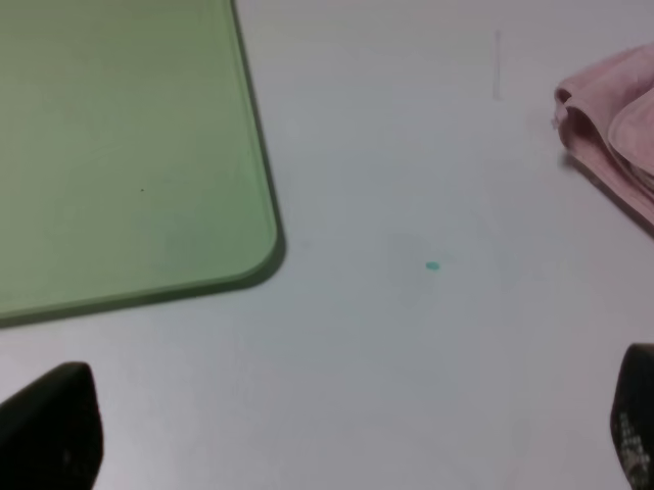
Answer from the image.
quick check: the pink fluffy terry towel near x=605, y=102 left or right of the tool tip
Options: right | left
right
my fingertips and the light-green plastic tray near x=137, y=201, less than 10 inches apart?
Options: No | Yes
No
Tell me how much farther the gripper must advance to line up with the pink fluffy terry towel.
Options: 27.4 inches | 18.9 inches | 13.1 inches | 39.7 inches
13.1 inches
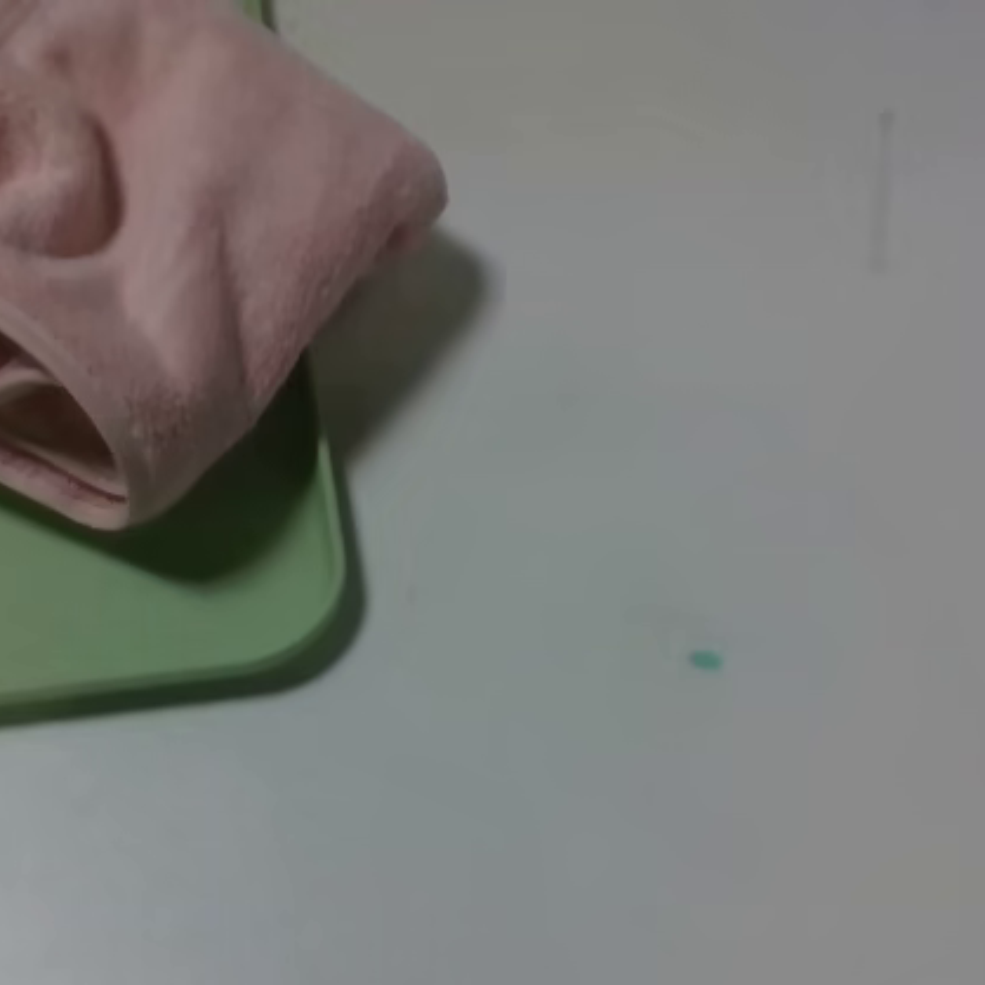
quick check: the pink fluffy terry towel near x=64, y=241 left or right of the tool tip
Options: left | right
left
Tell me how much farther the gripper must advance to line up with the pink fluffy terry towel.
Options: 11.8 inches | 6.2 inches
11.8 inches
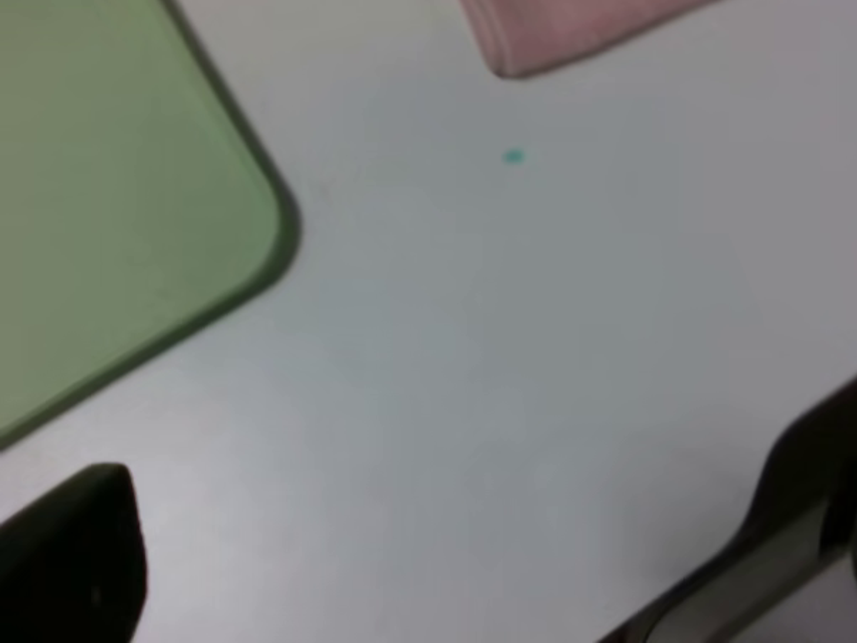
quick check: the pink fluffy terry towel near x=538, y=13 left or right of the tool tip
Options: right | left
right
Tell me how much farther the gripper must advance to line up with the pink fluffy terry towel.
Options: 12.2 inches | 17.9 inches
12.2 inches
